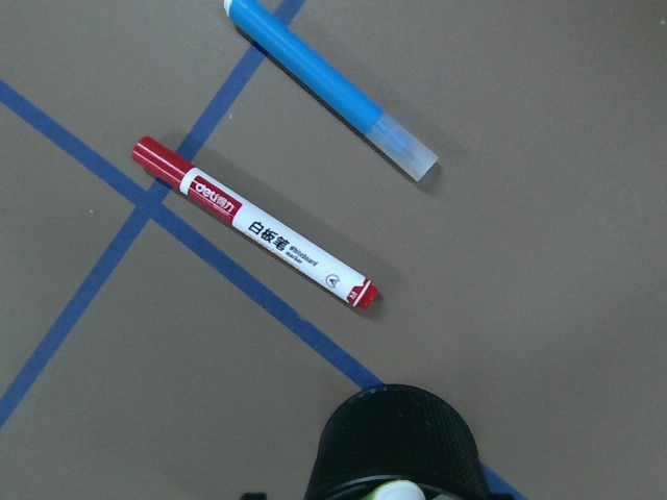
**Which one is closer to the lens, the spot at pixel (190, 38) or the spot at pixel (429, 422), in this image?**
The spot at pixel (429, 422)

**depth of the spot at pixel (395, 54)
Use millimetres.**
243mm

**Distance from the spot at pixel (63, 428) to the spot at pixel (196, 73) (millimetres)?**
212mm

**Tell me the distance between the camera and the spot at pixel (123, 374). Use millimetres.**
266mm

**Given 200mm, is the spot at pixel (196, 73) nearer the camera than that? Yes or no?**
No

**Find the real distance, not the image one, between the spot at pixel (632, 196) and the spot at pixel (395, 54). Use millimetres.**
135mm

